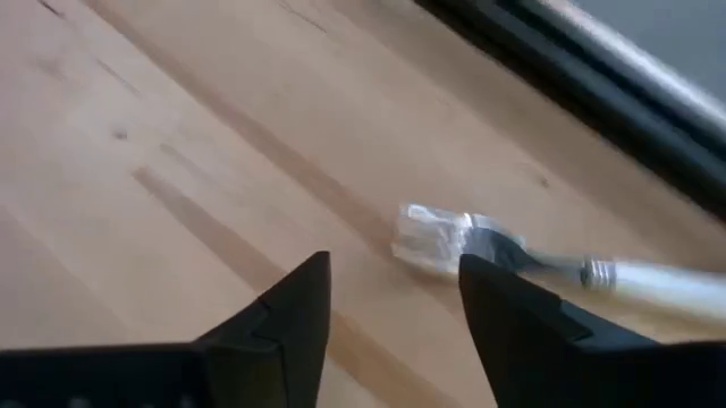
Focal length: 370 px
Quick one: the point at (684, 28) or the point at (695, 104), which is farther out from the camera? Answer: The point at (684, 28)
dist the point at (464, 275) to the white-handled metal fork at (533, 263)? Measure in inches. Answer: 2.3 inches
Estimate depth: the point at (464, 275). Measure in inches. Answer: 3.9 inches
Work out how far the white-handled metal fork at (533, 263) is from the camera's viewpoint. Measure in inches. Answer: 5.7 inches
